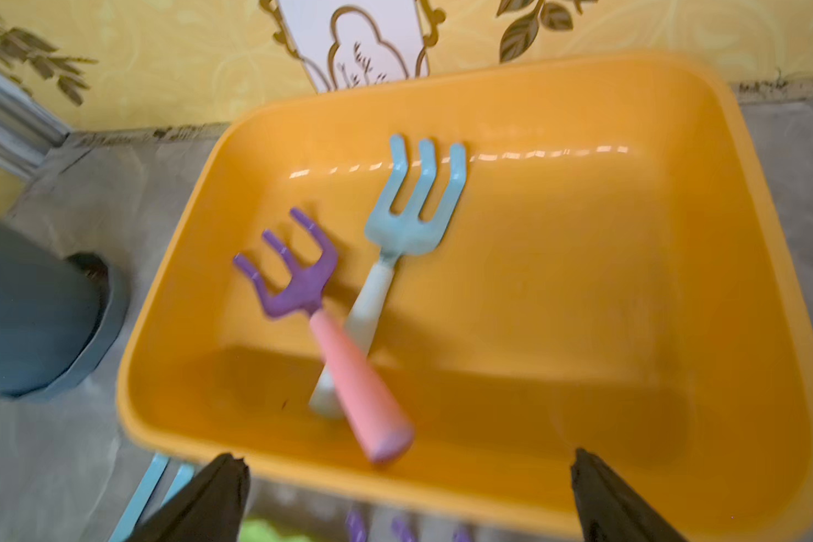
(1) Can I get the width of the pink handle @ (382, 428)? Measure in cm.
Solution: 2.3 centimeters.
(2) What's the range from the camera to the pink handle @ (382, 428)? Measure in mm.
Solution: 180 millimeters.
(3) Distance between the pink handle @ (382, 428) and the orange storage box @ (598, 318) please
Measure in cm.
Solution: 15.0 centimeters.
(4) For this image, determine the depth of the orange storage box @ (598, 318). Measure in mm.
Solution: 232 millimeters.
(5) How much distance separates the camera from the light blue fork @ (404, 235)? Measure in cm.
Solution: 28.6 centimeters.
